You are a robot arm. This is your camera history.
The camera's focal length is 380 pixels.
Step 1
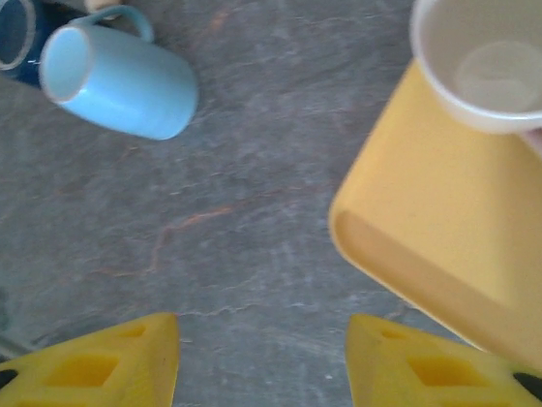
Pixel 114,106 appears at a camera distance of 27.9 cm.
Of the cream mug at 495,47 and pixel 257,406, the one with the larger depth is pixel 257,406.
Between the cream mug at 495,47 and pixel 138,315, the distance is 36.7 cm.
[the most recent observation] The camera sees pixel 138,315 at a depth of 37.4 cm.
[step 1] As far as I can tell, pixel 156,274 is 36.4 cm from the camera.
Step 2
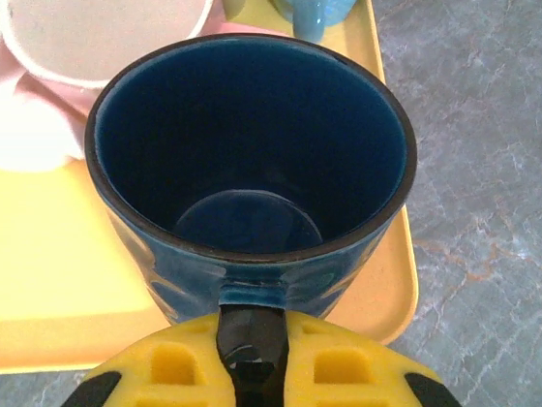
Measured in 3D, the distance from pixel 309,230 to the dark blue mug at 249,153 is 4.2 cm.
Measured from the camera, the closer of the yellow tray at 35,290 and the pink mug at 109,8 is the pink mug.
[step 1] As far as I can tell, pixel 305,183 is 29.5 cm from the camera.
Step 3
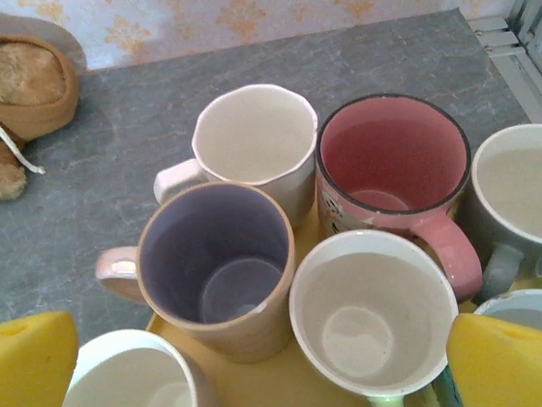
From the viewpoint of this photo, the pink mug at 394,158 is 27.9 cm away.
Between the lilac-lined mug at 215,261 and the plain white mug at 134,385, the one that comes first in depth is the plain white mug.
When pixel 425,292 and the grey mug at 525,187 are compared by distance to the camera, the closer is pixel 425,292.
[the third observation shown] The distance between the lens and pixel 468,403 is 8.9 cm.
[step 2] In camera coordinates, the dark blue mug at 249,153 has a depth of 15.8 cm.
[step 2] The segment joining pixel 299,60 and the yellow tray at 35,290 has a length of 20.8 cm.
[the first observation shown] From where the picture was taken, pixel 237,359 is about 32.3 cm away.
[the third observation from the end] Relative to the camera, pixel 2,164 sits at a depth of 48.3 cm.
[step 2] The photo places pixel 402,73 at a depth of 24.5 cm.
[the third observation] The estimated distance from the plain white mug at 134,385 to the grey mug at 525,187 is 28.7 cm.
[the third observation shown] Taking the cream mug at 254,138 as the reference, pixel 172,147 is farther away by 12.9 cm.
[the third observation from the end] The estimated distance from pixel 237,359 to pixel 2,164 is 40.5 cm.
